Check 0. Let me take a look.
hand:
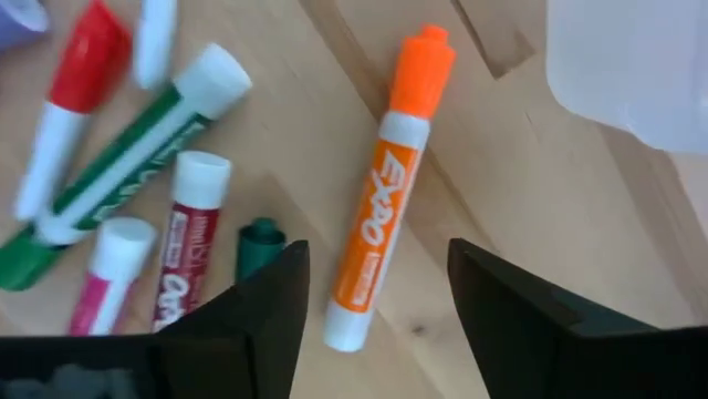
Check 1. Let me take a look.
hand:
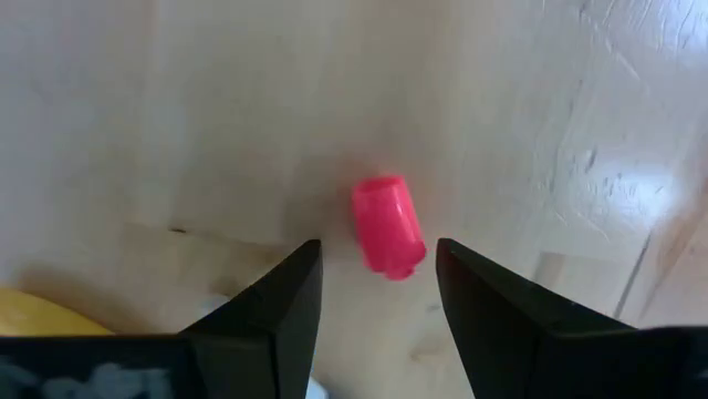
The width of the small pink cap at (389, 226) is 0.7 inches.
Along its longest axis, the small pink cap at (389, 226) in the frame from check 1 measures 1.2 inches.
